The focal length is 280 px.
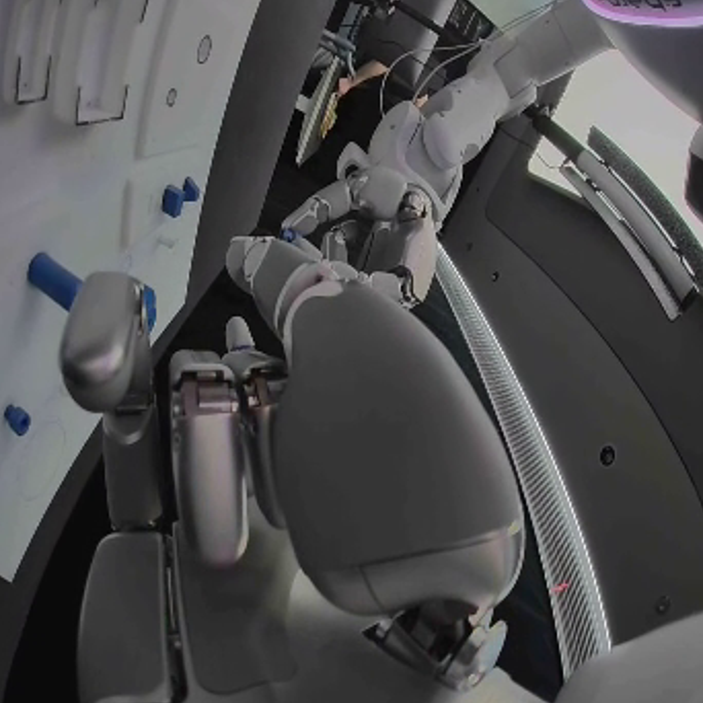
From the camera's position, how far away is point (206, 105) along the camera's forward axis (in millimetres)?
210

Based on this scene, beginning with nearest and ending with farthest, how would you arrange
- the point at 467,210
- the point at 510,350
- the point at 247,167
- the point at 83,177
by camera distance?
the point at 83,177, the point at 247,167, the point at 510,350, the point at 467,210

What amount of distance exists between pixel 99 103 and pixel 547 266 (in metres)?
2.181

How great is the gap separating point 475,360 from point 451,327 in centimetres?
29.6

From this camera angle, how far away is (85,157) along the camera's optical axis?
0.098 metres

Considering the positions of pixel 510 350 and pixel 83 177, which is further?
pixel 510 350

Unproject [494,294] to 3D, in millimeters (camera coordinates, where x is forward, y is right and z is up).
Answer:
(2124, 1194, 355)

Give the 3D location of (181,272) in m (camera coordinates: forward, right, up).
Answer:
(0.334, -0.239, 0.088)

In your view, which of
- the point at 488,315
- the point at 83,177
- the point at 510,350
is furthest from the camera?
the point at 488,315

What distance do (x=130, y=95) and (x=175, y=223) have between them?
0.158 meters

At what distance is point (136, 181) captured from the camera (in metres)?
0.160

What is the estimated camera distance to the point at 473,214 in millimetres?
2605

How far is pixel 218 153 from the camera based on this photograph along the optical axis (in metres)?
0.315

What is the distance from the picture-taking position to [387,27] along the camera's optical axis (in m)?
1.111

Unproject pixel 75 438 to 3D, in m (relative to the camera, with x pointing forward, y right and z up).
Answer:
(0.178, -0.265, -0.077)

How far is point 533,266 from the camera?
5.790 ft

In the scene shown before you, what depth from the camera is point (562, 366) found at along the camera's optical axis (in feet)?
4.641

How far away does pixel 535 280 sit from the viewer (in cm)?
173.0

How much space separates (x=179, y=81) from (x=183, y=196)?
9.0cm

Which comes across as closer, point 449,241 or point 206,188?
point 206,188

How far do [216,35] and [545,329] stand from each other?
1.993m

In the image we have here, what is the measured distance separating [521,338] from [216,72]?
2073 millimetres
